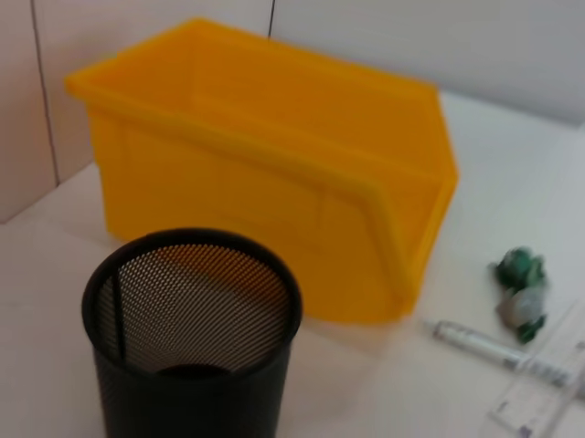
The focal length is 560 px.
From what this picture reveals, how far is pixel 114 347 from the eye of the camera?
0.799 feet

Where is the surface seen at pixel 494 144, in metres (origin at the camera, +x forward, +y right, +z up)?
(0.579, 0.215, 0.080)

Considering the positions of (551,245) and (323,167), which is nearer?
(323,167)

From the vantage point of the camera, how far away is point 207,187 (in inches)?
12.45

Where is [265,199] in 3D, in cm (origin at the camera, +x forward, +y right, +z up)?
(30.3, -1.1, 1.2)

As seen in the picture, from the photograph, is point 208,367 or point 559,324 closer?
point 208,367

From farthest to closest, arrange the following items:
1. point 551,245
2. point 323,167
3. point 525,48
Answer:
point 525,48 → point 551,245 → point 323,167

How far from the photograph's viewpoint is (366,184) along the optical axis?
0.878ft

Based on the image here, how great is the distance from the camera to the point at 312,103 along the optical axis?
406mm

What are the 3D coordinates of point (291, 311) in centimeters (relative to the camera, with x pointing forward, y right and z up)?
(22.0, 0.2, -3.6)

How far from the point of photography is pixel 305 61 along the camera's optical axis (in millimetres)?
391

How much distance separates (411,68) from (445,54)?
0.044 m

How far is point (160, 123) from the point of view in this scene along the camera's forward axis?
29.6cm

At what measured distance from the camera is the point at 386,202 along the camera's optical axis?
10.65 inches

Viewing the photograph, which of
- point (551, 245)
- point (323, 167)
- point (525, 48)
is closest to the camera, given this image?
point (323, 167)

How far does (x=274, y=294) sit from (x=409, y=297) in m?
0.090

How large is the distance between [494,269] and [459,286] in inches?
1.47

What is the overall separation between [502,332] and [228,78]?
26.4 cm

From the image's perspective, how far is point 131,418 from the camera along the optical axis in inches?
8.06

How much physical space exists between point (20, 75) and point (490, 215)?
36.8 centimetres

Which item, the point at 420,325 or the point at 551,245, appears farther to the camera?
the point at 551,245

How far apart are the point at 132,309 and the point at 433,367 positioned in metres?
0.182

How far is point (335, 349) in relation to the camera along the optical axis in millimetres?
334
